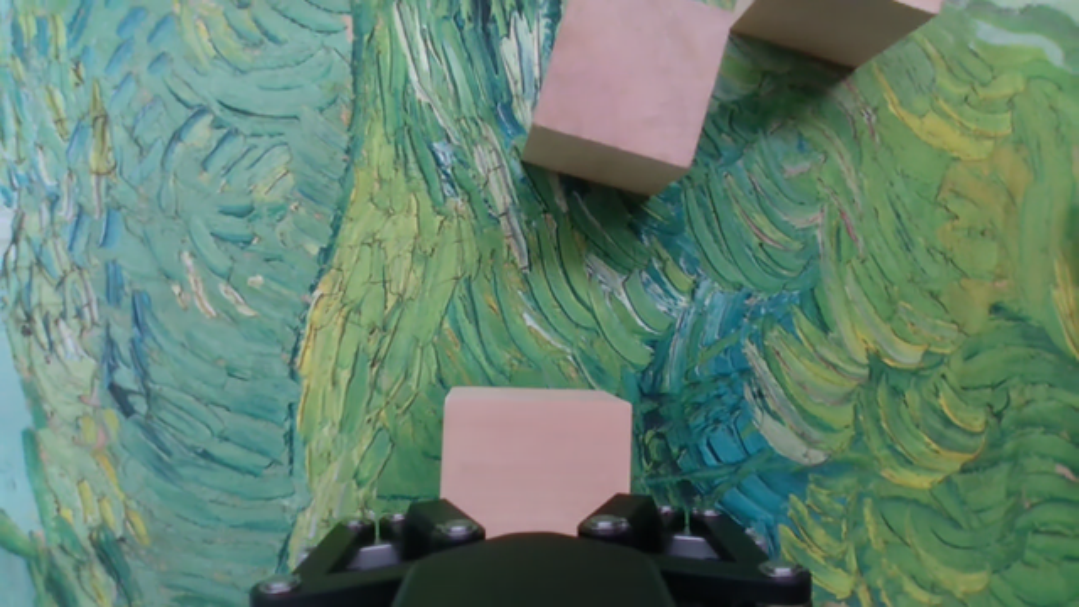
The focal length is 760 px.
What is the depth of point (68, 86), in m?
0.301
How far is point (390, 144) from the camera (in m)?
0.314
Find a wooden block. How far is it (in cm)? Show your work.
Position in the image: (840, 31)
Edges: (740, 33), (907, 33)
Apparent span = 907 − 740 = 167 px
Real span ≈ 6.6 cm
Distance from the camera = focal length × real span ÷ apparent span = 760 × 6.6 ÷ 167 = 30.0 cm
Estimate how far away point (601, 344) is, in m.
0.321
